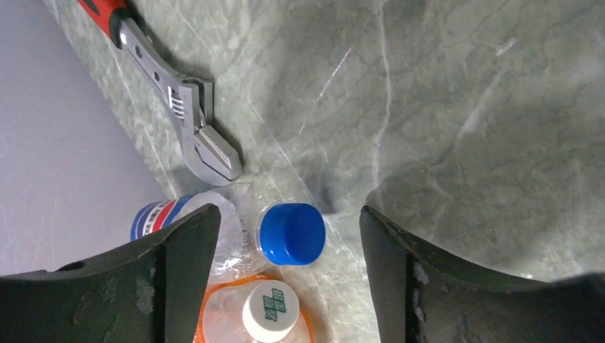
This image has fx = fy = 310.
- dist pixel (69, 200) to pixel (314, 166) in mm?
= 249
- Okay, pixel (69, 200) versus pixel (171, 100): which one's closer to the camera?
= pixel (171, 100)
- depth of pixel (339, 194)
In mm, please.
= 157
